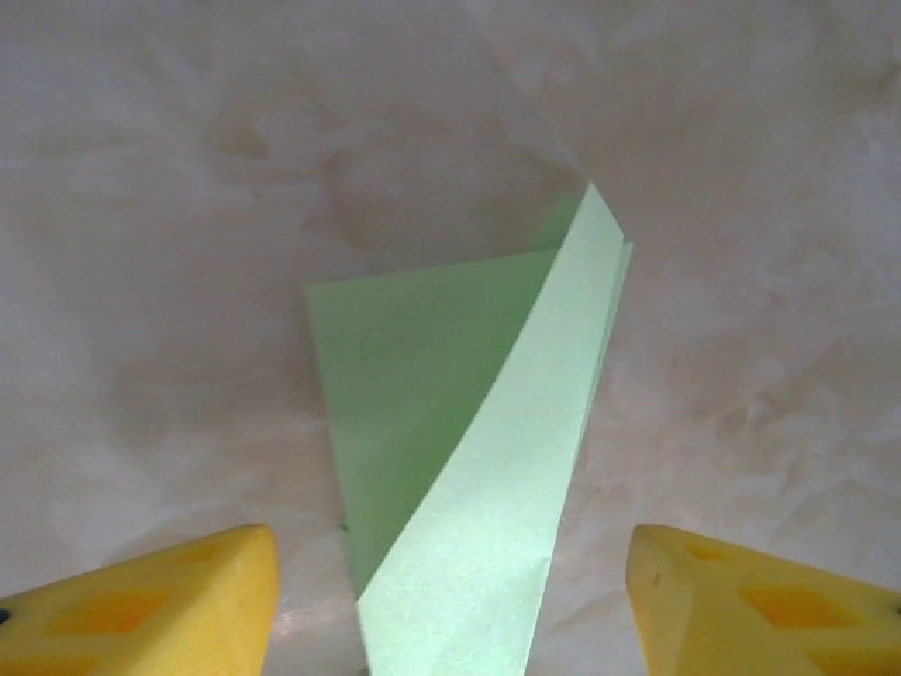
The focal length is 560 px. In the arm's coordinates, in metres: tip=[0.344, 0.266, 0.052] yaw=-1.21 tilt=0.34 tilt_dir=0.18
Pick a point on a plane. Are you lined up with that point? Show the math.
Plane: at (423, 380)
Spot straight below the gripper: (442, 475)
Error right in the picture ≈ -0.004 m
Error up in the picture ≈ 0.022 m
Picture right, in the arm's axes = (cos(yaw), sin(yaw)) = (cos(-1.21), sin(-1.21)) = (0.353, -0.936)
Picture up, in the arm's axes = (-sin(yaw), cos(yaw)) = (0.936, 0.353)
Move = error right * picture right + error up * picture up = -0.004 * (0.353, -0.936) + 0.022 * (0.936, 0.353) = (0.019, 0.012) m
Goal = tip + move = (0.344, 0.266) + (0.019, 0.012) = (0.363, 0.278) m
Length of the move = sqrt(0.019^2 + 0.012^2) = 0.022 m
Lined up (within 0.02 m)? 0.022 >= 0.02, so no
